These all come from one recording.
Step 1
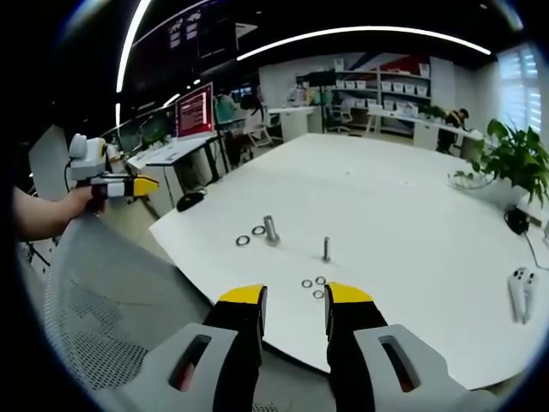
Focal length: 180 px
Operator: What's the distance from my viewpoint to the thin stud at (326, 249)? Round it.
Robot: 32 cm
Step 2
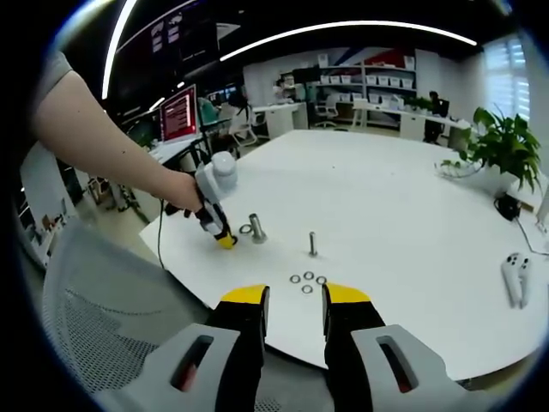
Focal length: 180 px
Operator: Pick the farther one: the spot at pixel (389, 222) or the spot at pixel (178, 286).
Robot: the spot at pixel (389, 222)
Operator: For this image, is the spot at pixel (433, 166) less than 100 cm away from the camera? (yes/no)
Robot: yes
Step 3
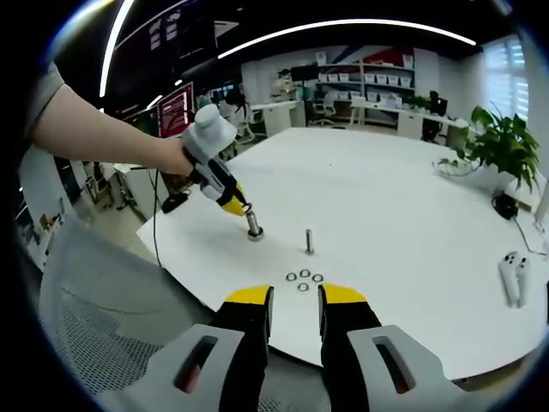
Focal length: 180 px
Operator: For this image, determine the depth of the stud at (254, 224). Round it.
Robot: 37 cm
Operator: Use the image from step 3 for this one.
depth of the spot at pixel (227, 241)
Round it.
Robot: 40 cm
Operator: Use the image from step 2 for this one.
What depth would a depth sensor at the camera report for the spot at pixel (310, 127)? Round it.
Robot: 407 cm
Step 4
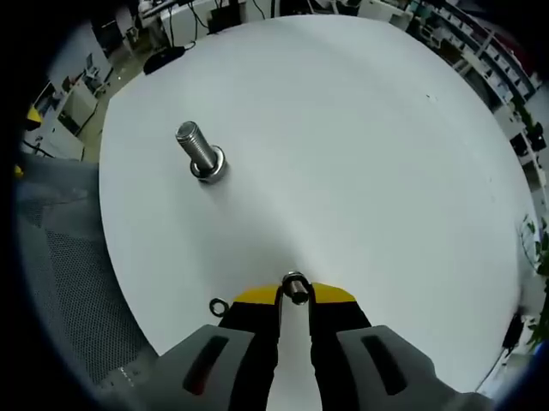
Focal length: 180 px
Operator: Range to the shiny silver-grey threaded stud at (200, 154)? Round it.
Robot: 13 cm
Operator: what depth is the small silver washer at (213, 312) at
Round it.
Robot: 13 cm
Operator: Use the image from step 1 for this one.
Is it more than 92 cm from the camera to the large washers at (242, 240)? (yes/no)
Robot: no
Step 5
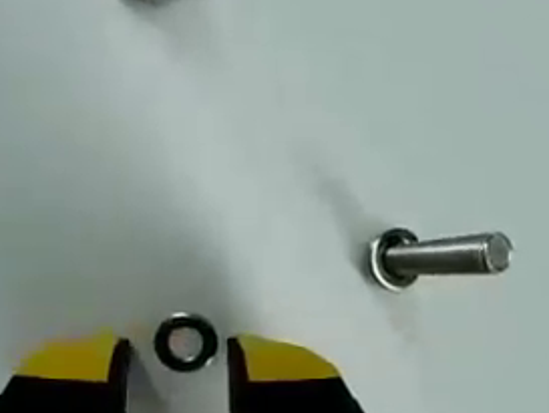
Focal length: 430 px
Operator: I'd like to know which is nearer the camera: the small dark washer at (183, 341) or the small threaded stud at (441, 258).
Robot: the small threaded stud
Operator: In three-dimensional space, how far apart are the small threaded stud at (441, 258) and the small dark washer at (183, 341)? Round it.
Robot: 8 cm
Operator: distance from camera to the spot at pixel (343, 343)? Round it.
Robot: 14 cm
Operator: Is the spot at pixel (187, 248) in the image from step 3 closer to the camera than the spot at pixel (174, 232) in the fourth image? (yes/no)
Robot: no
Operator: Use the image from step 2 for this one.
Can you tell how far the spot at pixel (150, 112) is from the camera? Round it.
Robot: 320 cm
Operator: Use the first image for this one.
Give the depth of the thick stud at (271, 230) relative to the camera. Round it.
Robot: 38 cm
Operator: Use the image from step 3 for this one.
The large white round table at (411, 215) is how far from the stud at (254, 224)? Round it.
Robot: 39 cm
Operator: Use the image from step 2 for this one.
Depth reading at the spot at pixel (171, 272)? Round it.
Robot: 34 cm
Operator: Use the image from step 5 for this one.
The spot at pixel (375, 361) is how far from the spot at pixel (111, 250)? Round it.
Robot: 10 cm
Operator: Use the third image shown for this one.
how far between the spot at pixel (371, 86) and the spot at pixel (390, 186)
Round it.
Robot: 514 cm
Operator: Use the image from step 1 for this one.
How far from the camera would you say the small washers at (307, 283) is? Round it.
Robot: 30 cm
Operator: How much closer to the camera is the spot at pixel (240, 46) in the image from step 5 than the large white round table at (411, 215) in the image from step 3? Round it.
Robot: 24 cm
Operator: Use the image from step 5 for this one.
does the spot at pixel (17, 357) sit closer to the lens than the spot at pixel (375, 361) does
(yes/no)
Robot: yes
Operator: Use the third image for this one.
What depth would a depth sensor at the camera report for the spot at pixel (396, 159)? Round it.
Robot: 65 cm
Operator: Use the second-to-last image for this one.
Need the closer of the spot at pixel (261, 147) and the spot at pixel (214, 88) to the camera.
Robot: the spot at pixel (261, 147)
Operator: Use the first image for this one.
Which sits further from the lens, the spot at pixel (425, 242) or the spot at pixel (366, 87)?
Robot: the spot at pixel (366, 87)
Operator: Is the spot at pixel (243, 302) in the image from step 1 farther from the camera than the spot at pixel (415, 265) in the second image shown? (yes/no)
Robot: no
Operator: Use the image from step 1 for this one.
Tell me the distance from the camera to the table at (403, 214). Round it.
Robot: 41 cm
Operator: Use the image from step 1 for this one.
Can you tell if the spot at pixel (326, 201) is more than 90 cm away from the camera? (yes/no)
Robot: no
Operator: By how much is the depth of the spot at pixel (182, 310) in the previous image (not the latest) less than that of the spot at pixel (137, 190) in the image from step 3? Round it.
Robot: 147 cm
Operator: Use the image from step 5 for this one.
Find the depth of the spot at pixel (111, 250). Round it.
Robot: 13 cm
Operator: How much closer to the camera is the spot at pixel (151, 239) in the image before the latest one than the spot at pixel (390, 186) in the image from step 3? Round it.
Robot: 35 cm
